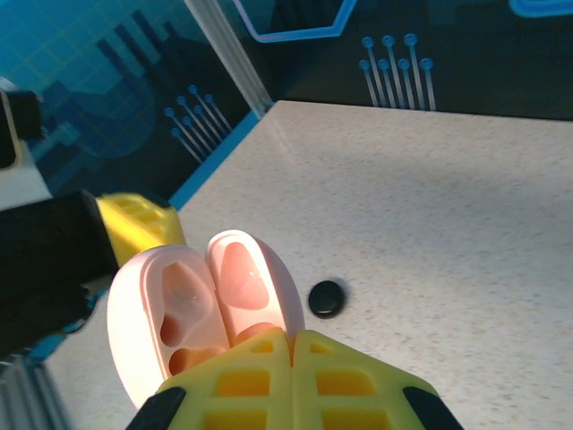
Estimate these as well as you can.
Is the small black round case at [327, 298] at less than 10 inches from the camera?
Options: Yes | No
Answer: No
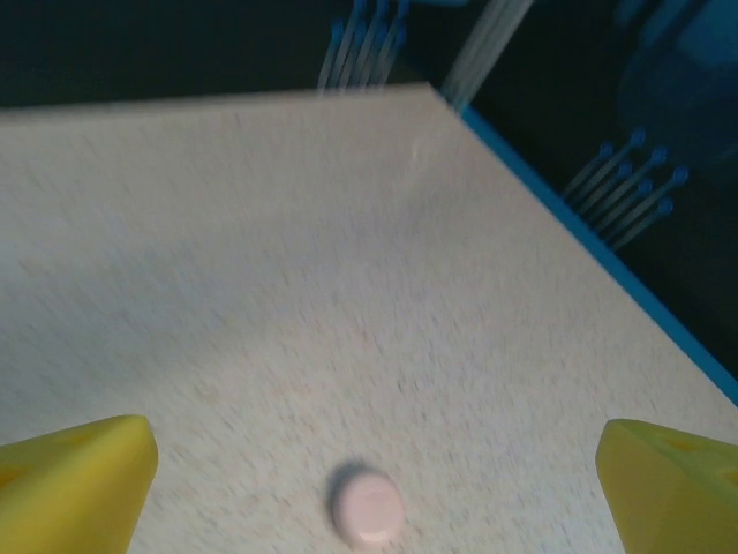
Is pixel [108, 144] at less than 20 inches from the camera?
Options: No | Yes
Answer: Yes
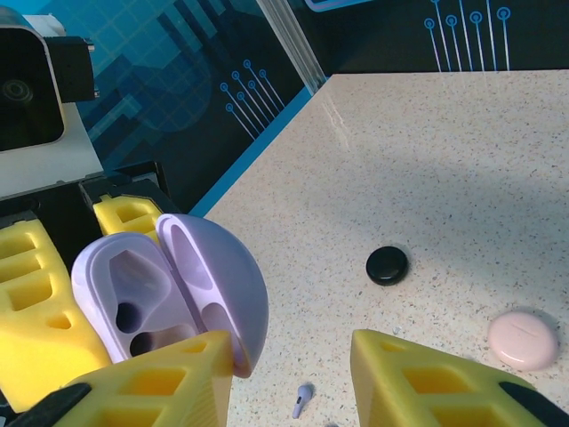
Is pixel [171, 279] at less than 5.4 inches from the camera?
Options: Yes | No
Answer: Yes
